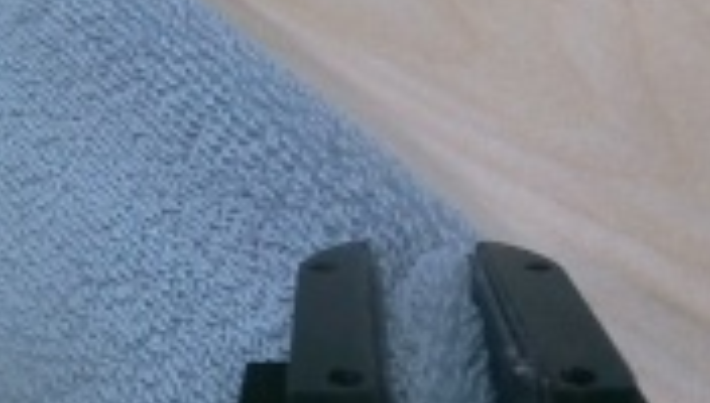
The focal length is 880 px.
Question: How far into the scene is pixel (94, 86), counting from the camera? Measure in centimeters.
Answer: ~15.1 centimeters

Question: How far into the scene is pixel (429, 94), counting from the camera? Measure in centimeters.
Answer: ~14.5 centimeters

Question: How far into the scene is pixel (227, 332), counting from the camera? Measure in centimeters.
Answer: ~11.2 centimeters

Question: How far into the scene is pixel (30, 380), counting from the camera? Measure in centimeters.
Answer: ~11.7 centimeters

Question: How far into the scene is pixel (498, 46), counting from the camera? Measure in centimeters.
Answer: ~14.6 centimeters

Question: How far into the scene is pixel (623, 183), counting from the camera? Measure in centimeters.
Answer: ~12.8 centimeters

